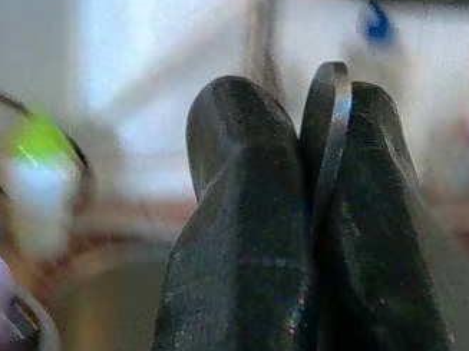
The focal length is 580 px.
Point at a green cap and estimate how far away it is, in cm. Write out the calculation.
Pixel: (39, 143)
Edges: (10, 138), (66, 138)
Apparent size = 66 - 10 = 56 px
Physical size ≈ 4.1 cm
Depth = focal length * physical size / apparent size = 580 * 4.1 / 56 = 42.5 cm
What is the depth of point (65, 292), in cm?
44.9
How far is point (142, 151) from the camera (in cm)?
57.9
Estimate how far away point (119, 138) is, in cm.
56.8
